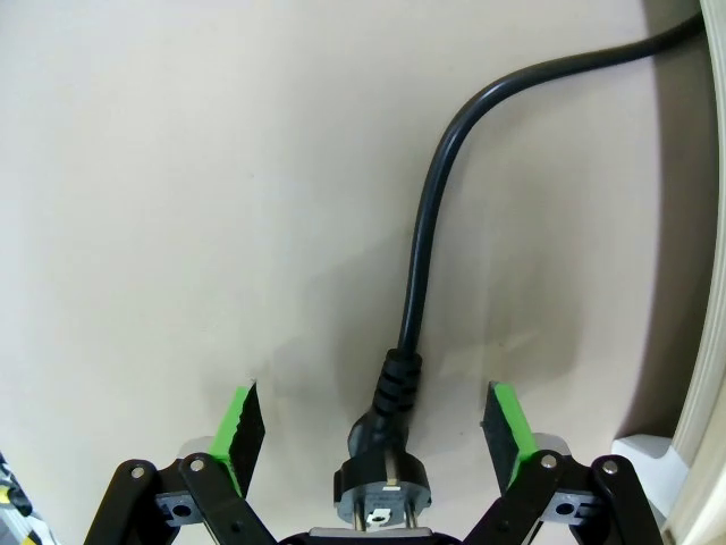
Depth estimate for the spot at pixel (314, 187), please. Measure in centimeters. ~13.4cm
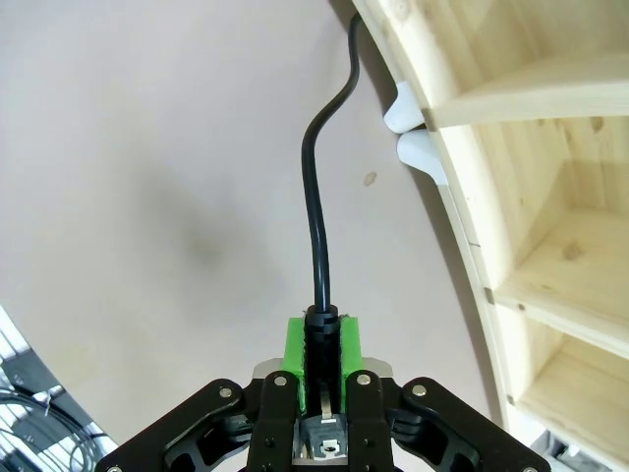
Depth estimate for the spot at pixel (576, 408), please. Measure in centimeters. ~32.3cm
